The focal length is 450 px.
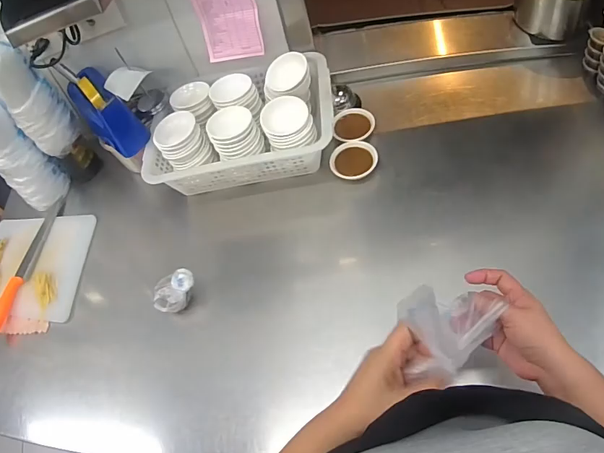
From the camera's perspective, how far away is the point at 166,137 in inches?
26.55

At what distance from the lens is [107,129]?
665 millimetres

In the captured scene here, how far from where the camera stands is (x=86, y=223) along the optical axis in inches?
29.97

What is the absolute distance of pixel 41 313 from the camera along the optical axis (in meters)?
0.675

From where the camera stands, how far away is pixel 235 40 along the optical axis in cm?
69.1

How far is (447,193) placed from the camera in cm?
61.7

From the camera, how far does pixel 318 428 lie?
1.169ft

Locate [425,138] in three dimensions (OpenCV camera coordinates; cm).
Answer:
(20.0, -14.2, 69.4)

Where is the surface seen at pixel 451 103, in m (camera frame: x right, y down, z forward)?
(0.266, -0.221, 0.747)

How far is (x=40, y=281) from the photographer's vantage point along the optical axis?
705mm

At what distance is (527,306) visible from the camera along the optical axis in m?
0.380

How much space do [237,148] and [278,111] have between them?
8.6cm

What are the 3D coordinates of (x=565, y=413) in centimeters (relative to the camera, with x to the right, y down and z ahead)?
(22.3, 17.4, 31.8)
